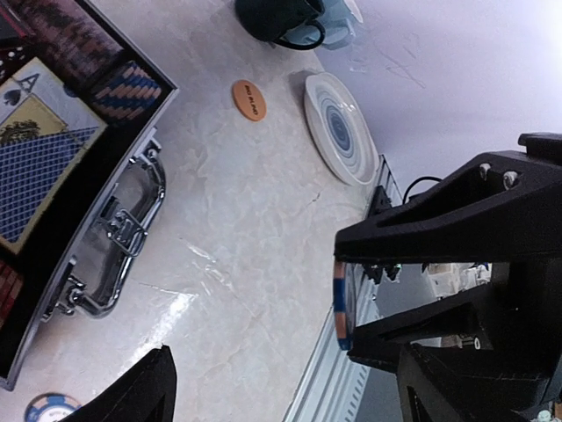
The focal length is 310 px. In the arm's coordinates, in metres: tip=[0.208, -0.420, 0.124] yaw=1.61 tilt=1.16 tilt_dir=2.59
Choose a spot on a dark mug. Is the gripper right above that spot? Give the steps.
Dark mug: at (268, 19)
Going straight down, the gripper lands at: (134, 346)
Offset right in the image: about 0.072 m
Offset up in the image: about 0.353 m
Image right, in the arm's axes = (cos(yaw), sin(yaw)) = (cos(1.61), sin(1.61)) = (-0.039, 0.999)
Image up, in the arm's axes = (-sin(yaw), cos(yaw)) = (-0.999, -0.039)
Move = offset right * image right + offset up * image up = 0.072 * (-0.039, 0.999) + 0.353 * (-0.999, -0.039) = (-0.355, 0.058) m
Goal = tip + move = (0.208, -0.420) + (-0.355, 0.058) = (-0.147, -0.362) m
Length of the move = sqrt((-0.355)^2 + 0.058^2) = 0.360 m
Lined up (within 0.02 m)? 0.360 >= 0.02, so no
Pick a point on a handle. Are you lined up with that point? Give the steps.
Handle: at (284, 43)
Going straight down, the gripper lands at: (134, 346)
Offset right in the image: about 0.121 m
Offset up in the image: about 0.367 m
Image right, in the arm's axes = (cos(yaw), sin(yaw)) = (cos(1.61), sin(1.61)) = (-0.039, 0.999)
Image up, in the arm's axes = (-sin(yaw), cos(yaw)) = (-0.999, -0.039)
Move = offset right * image right + offset up * image up = 0.121 * (-0.039, 0.999) + 0.367 * (-0.999, -0.039) = (-0.371, 0.107) m
Goal = tip + move = (0.208, -0.420) + (-0.371, 0.107) = (-0.163, -0.313) m
Length of the move = sqrt((-0.371)^2 + 0.107^2) = 0.386 m
Lined up (within 0.02 m)? 0.386 >= 0.02, so no
